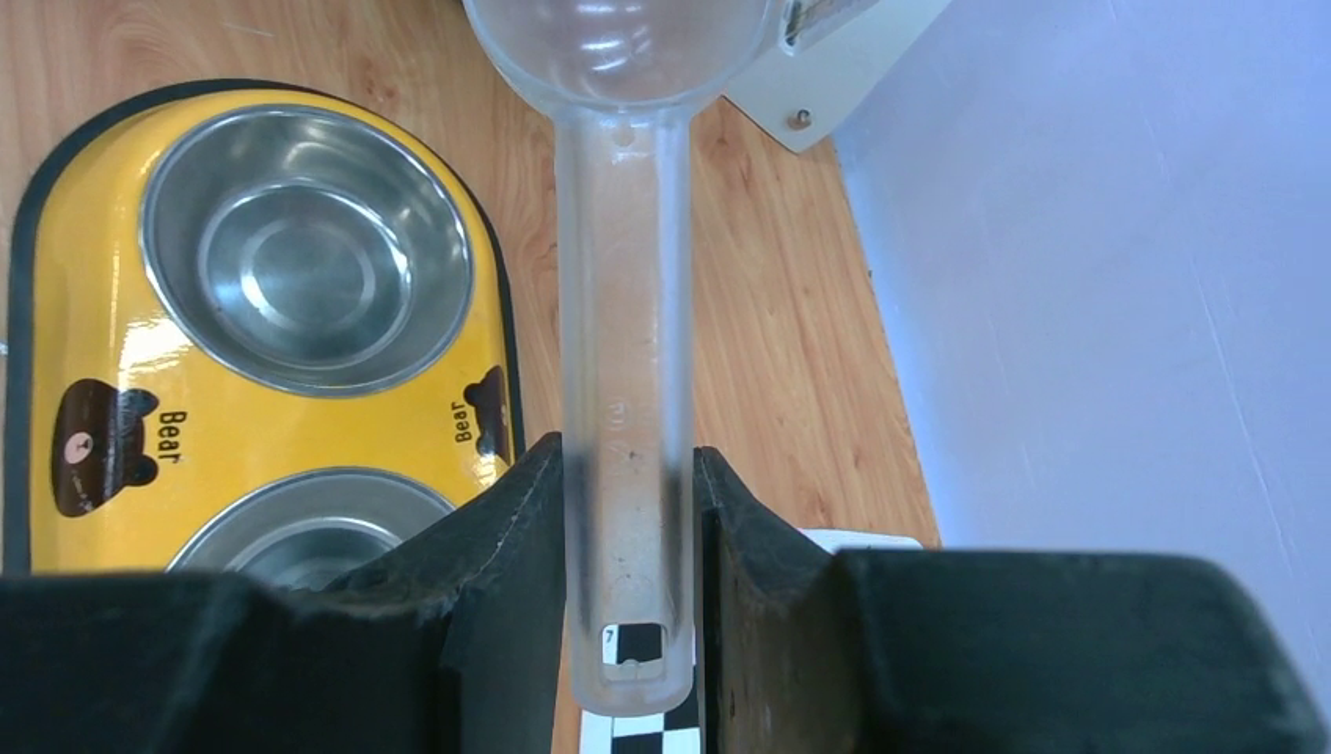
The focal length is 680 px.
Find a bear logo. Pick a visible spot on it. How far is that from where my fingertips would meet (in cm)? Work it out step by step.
Where the fingertips would meet: pixel (631, 455), depth ≈ 14.9 cm
Bear logo: pixel (99, 462), depth ≈ 24.6 cm
Forward = object depth - fingertip depth = 24.6 - 14.9 = 9.7 cm
Right of the fingertips ≈ -20.1 cm
Down from the fingertips ≈ 1.5 cm
Straight-line distance = √(forward² + right² + down²) = √(9.7² + (-20.1)² + 1.5²) = 22.4 cm
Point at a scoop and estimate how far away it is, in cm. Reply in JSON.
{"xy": [617, 63], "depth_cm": 11.9}
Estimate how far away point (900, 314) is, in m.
0.645
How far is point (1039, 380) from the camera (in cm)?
55.6
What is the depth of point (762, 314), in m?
0.540
